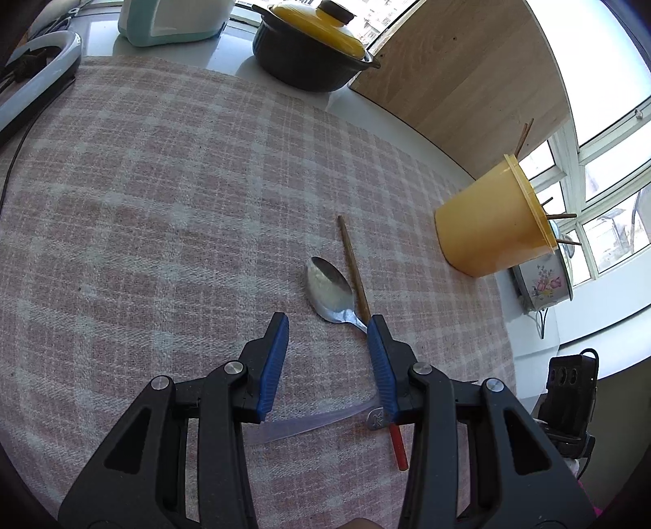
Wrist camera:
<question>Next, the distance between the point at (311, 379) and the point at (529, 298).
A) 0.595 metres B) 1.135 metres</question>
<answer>A</answer>
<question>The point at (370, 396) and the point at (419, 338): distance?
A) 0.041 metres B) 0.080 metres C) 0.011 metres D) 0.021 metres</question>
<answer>B</answer>
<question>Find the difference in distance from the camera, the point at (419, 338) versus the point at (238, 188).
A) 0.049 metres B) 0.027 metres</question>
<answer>A</answer>
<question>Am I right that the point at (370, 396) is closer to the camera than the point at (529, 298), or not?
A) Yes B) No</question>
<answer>A</answer>
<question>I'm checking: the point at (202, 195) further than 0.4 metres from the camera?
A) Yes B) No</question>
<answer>B</answer>
